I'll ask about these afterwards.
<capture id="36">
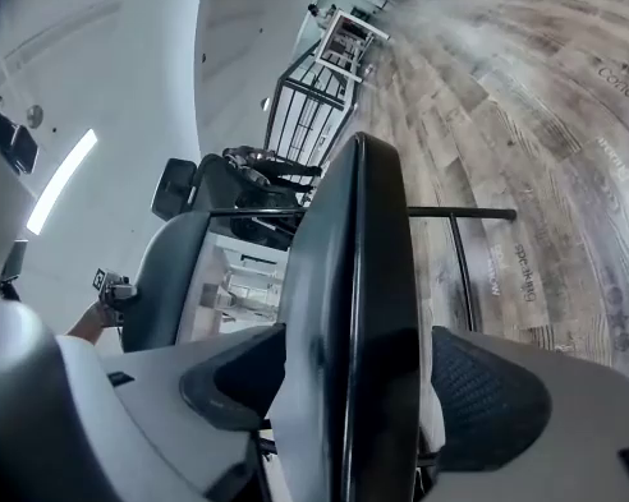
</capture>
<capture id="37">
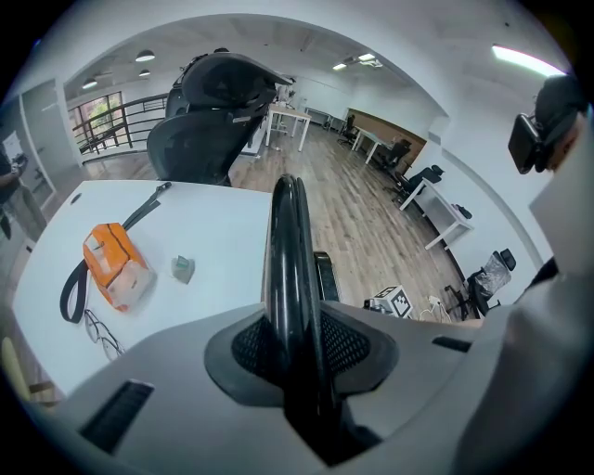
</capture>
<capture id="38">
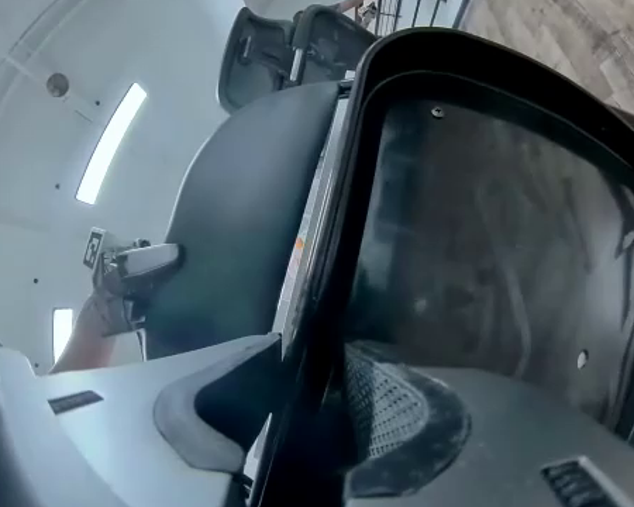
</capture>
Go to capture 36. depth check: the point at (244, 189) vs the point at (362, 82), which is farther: the point at (362, 82)
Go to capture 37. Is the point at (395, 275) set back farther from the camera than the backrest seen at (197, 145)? yep
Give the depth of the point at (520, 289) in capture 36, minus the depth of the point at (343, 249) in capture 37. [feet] -4 ft
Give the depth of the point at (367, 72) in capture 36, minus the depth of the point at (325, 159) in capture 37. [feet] -3 ft
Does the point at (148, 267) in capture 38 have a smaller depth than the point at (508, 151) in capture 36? yep
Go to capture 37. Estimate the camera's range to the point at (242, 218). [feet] 1 ft
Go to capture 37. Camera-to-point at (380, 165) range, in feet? 12 ft
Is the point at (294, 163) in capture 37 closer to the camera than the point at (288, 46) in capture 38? nope
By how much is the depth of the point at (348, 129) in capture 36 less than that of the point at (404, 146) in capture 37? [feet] 2 ft
